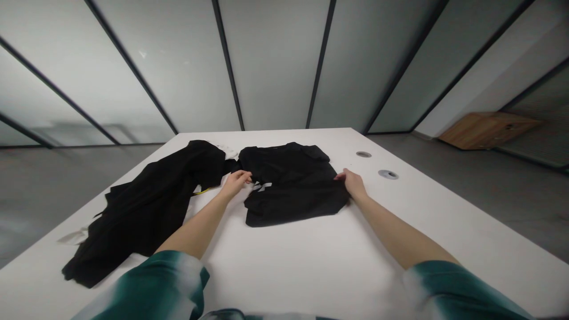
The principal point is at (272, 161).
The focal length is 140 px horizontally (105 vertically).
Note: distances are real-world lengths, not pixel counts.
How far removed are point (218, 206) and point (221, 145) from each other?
515 mm

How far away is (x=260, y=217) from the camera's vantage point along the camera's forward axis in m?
0.367

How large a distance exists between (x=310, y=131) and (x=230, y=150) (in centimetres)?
55.8

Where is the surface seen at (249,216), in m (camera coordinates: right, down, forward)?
(-0.061, 0.198, 0.374)

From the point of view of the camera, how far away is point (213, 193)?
1.627ft

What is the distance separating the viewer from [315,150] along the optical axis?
0.699m

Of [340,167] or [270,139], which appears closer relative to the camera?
[340,167]

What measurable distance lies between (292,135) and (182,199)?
71.4 centimetres

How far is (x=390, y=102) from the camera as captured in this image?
6.375ft

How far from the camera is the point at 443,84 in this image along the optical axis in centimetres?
195.3

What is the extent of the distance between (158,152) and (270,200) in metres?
0.682

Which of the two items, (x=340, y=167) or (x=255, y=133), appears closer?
(x=340, y=167)

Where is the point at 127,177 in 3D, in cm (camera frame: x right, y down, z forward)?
(-59.7, 9.0, 56.8)

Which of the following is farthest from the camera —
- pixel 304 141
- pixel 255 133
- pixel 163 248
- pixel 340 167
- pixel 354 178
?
pixel 255 133

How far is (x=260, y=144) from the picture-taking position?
776 mm

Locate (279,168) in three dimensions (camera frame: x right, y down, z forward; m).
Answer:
(0.028, 0.039, 0.558)

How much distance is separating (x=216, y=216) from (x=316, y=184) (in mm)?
331

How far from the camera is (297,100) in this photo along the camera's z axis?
184.7cm

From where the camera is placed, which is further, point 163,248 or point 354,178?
point 354,178

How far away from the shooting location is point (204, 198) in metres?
0.472

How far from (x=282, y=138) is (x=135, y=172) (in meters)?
0.737

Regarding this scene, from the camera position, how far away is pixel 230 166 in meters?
0.589

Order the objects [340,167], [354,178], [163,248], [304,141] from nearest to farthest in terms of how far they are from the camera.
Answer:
1. [163,248]
2. [354,178]
3. [340,167]
4. [304,141]
